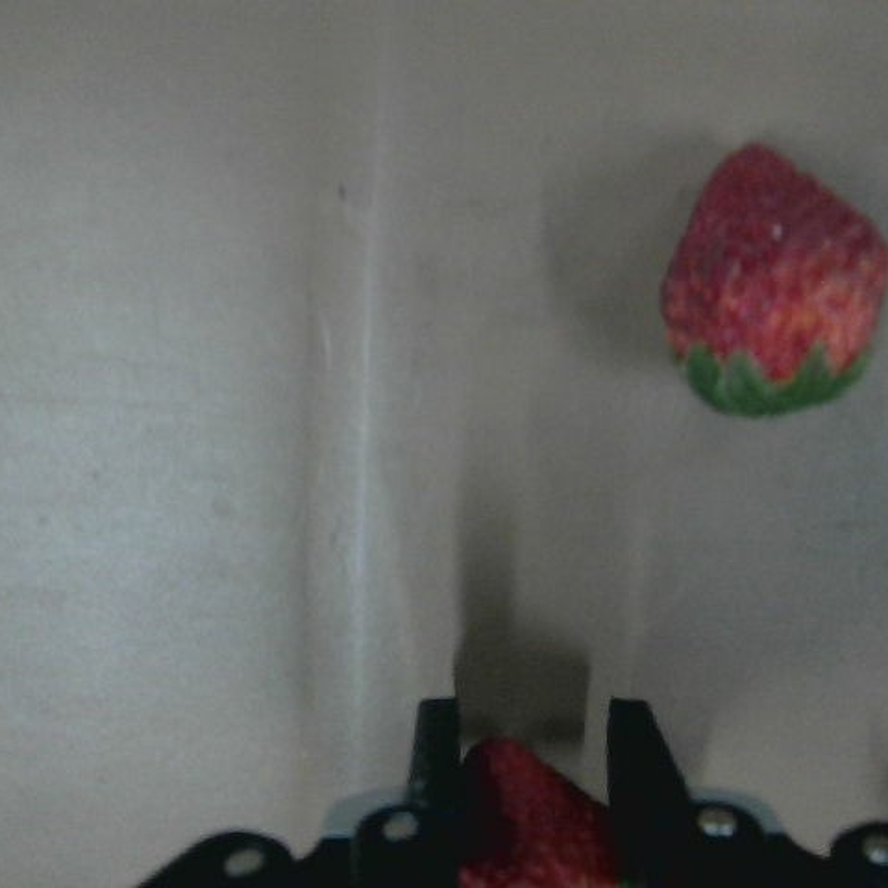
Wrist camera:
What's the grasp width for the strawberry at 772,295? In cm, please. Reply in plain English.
It's about 2.9 cm across.
